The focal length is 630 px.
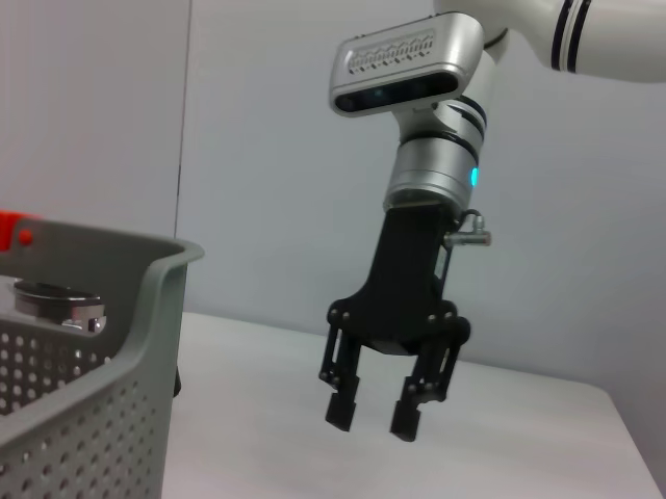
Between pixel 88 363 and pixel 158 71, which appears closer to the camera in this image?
pixel 88 363

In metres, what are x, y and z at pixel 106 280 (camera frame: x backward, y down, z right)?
(-0.356, 0.015, -0.123)

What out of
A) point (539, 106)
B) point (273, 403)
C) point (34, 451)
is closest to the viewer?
point (34, 451)

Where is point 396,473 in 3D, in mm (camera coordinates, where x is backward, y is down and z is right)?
(-522, 180, 57)

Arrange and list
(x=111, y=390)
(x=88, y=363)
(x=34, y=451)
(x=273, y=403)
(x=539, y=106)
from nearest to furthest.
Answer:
(x=34, y=451) < (x=111, y=390) < (x=88, y=363) < (x=273, y=403) < (x=539, y=106)

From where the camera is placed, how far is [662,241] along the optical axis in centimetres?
76.7

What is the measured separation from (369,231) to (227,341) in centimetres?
23.6

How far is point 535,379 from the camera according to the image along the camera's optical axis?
79.5cm

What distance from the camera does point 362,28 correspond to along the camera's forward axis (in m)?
0.82

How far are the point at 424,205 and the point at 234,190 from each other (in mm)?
515

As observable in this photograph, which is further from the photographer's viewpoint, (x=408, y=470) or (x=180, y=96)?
(x=180, y=96)

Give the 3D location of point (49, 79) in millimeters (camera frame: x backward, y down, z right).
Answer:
(-873, -239, -378)

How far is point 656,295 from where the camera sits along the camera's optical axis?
0.78 meters

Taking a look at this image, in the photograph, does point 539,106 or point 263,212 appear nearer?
point 539,106

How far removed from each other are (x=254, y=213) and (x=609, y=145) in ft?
1.52

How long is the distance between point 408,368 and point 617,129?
1.247 feet

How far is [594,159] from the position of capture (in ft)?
2.53

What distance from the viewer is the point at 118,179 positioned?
868 millimetres

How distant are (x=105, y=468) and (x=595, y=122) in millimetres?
695

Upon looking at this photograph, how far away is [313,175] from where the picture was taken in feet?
2.82

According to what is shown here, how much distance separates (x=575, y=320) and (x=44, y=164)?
2.449 ft

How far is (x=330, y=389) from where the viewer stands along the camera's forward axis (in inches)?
26.89

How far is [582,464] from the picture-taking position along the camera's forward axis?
0.58m
